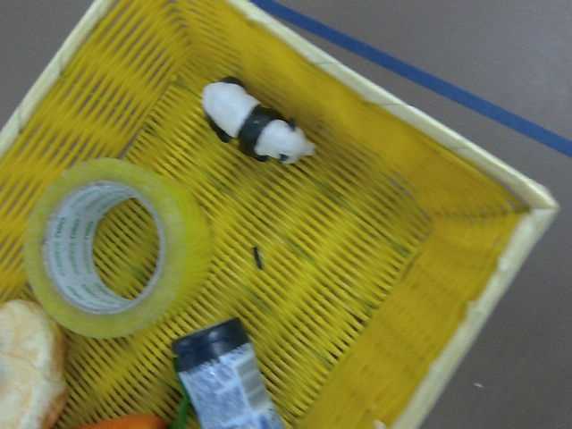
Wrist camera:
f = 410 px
**Question:** Range to the point at (x=258, y=346)? Tell me briefly.
**Answer:** About 280 millimeters.

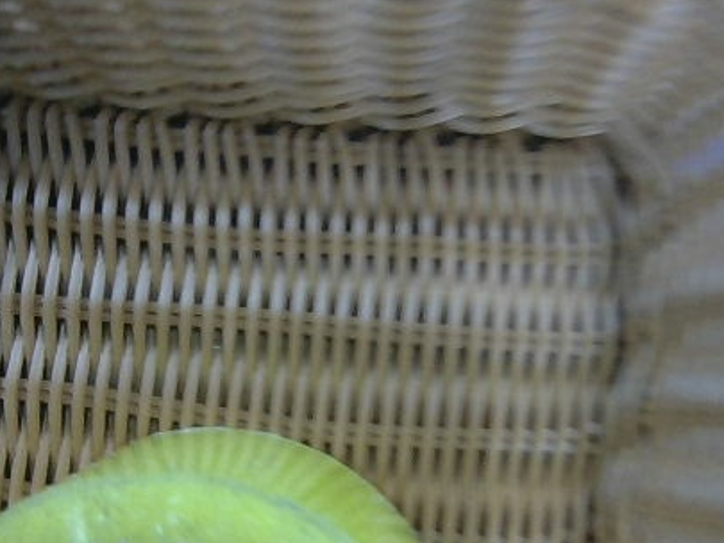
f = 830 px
**Question:** Range to the point at (x=190, y=520)? Tell me briefly.
**Answer:** About 148 millimeters.

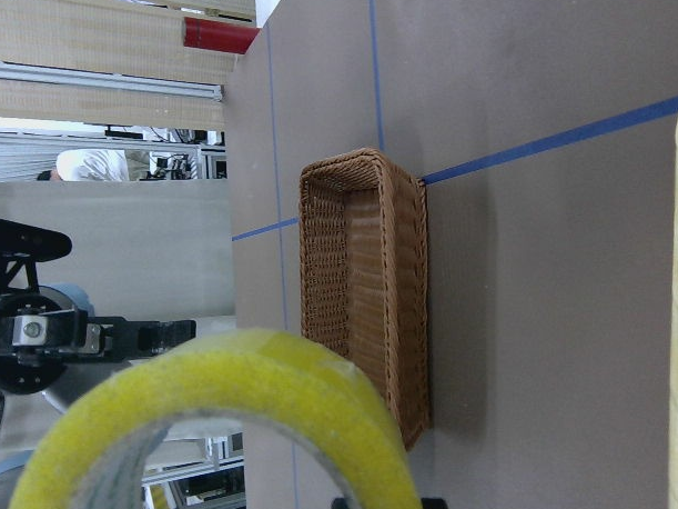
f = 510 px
**Question:** Range to the point at (x=336, y=289)? Tell me briefly.
**Answer:** About 725 millimeters.

